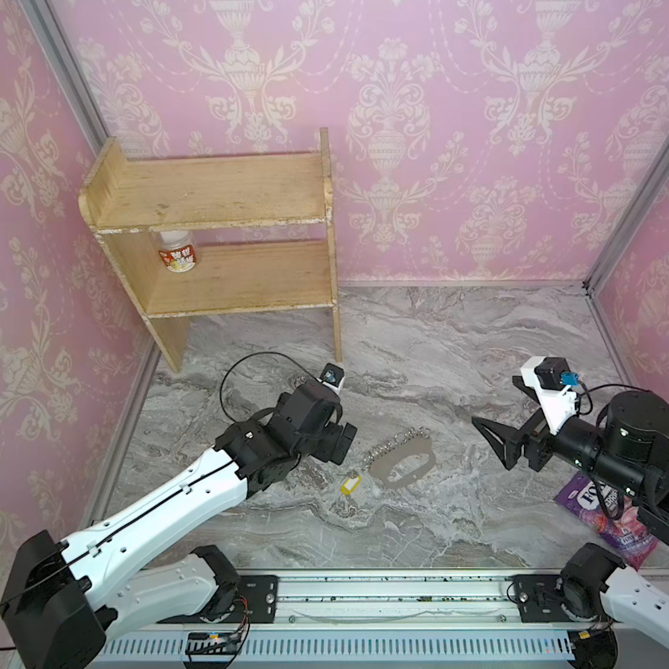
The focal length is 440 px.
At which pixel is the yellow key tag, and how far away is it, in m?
(349, 486), 0.872 m
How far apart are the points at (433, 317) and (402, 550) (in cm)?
57.4
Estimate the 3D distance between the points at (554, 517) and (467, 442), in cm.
20.8
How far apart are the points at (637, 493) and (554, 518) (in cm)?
38.8
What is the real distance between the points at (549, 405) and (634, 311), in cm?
74.1
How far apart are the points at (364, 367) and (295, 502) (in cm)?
34.5
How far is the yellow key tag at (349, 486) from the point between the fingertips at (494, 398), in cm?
38.0
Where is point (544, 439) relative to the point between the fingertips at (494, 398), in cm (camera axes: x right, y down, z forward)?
3.2, 3.5, -9.6
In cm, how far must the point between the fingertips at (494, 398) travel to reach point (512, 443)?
10.9
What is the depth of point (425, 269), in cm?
124.0
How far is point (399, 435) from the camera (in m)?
0.94
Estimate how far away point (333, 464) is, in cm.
90.4
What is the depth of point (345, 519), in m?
0.83
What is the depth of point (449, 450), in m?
0.92
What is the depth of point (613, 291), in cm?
119.2
